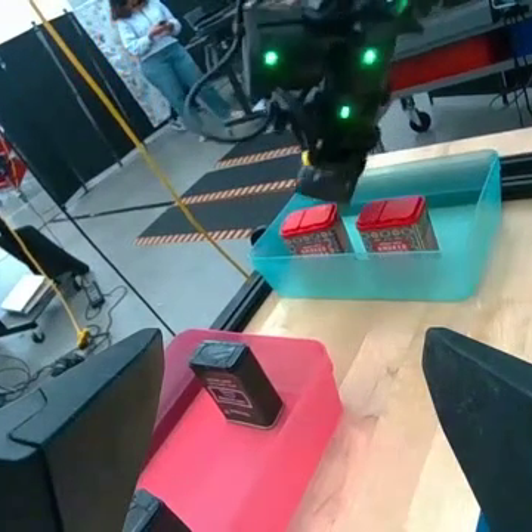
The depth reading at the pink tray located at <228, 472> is 41.8 centimetres.
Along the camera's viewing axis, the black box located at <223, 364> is 40.7 centimetres out.
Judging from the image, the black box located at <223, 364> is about 9.5 centimetres long.
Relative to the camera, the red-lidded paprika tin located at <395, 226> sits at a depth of 48.0 centimetres.
